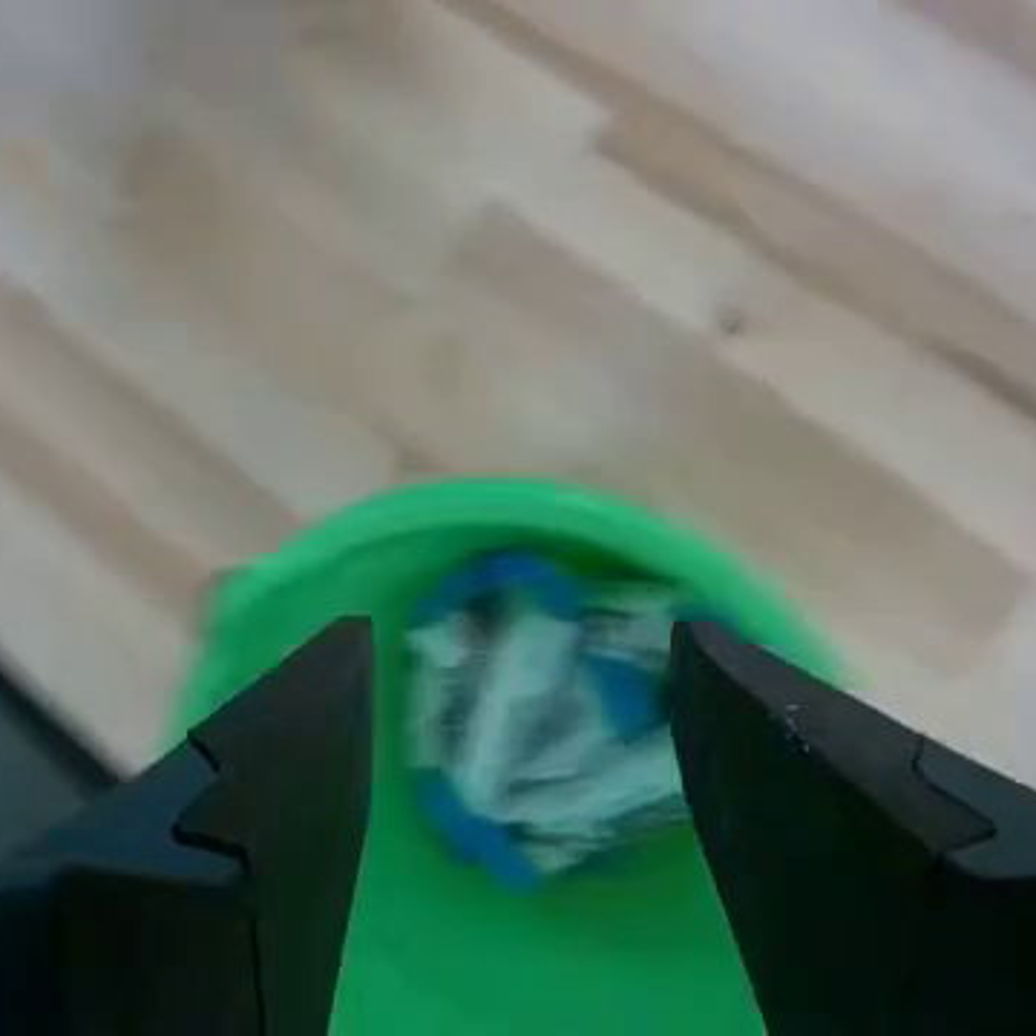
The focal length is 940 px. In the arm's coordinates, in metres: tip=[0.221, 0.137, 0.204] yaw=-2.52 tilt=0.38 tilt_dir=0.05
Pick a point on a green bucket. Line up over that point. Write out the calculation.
Green bucket: pixel (600, 953)
Where the gripper would land: (646, 546)
Offset right in the image ≈ -0.019 m
Offset up in the image ≈ -0.140 m
Image right, in the arm's axes = (cos(yaw), sin(yaw)) = (cos(-2.52), sin(-2.52)) = (-0.813, -0.582)
Image up, in the arm's axes = (-sin(yaw), cos(yaw)) = (0.582, -0.813)
Move = offset right · image right + offset up · image up = -0.019 · (-0.813, -0.582) + (-0.140) · (0.582, -0.813) = (-0.066, 0.125) m
Target = tip + move = (0.221, 0.137) + (-0.066, 0.125) = (0.155, 0.262) m
Length of the move = √((-0.066)² + 0.125²) = 0.141 m
Already lined up (within 0.02 m)? 0.141 ≥ 0.02, so no
